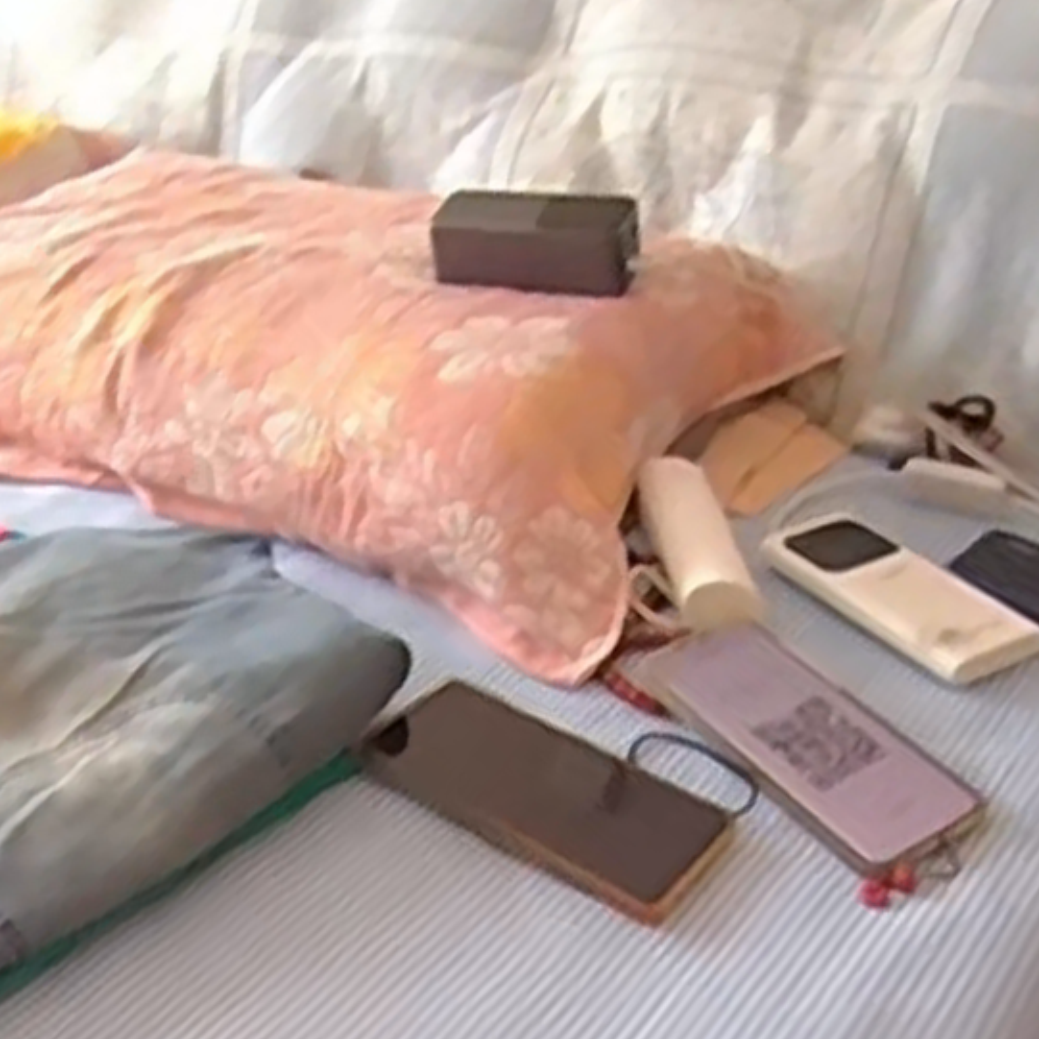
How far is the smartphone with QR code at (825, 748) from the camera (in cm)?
71.3
